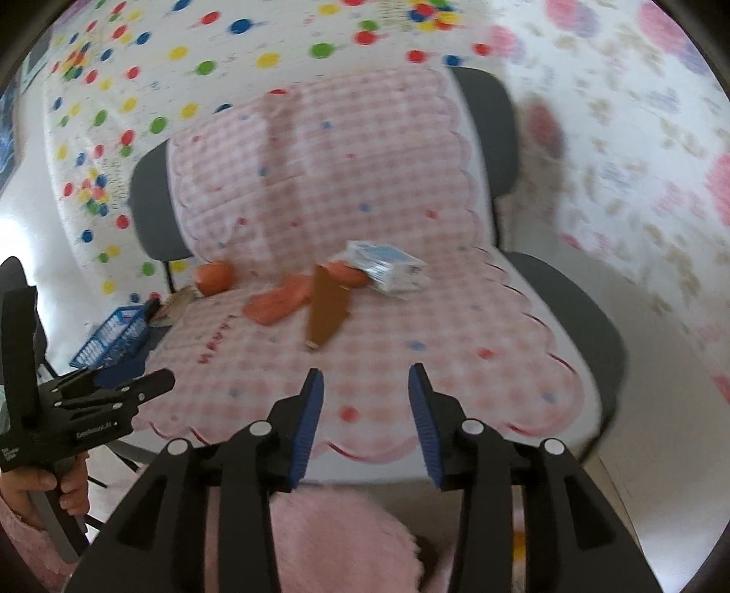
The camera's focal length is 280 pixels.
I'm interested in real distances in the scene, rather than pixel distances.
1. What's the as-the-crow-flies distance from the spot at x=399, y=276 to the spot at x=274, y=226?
approx. 25.1 cm
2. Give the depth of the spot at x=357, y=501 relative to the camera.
approx. 20.3 cm
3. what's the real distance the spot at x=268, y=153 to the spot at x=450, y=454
approx. 48.3 cm
